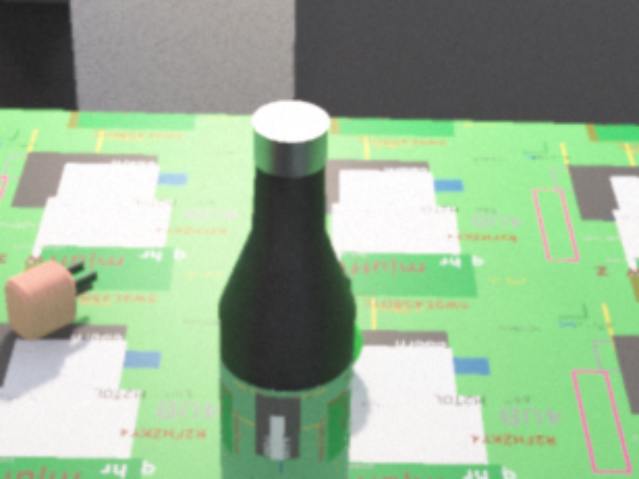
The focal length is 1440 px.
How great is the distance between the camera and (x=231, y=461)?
2.147 ft

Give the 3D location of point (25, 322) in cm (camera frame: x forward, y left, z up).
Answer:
(80.5, 16.2, -4.6)

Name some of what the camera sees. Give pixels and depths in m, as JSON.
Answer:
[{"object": "charger", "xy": [44, 297], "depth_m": 0.801}, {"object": "bottle", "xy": [287, 361], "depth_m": 0.605}]

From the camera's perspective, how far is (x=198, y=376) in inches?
31.36

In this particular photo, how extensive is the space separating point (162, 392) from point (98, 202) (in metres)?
0.191

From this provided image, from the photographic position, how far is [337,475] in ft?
2.165

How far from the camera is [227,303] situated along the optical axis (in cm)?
61.4

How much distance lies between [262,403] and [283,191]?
0.101 metres

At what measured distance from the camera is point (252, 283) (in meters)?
0.599

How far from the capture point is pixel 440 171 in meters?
0.972

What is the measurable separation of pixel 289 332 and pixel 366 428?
7.12 inches

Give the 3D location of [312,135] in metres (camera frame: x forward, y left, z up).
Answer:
(0.563, 0.003, 0.041)

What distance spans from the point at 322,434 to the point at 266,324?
6.6cm

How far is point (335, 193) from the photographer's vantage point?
0.946m

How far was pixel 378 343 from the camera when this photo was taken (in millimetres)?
823
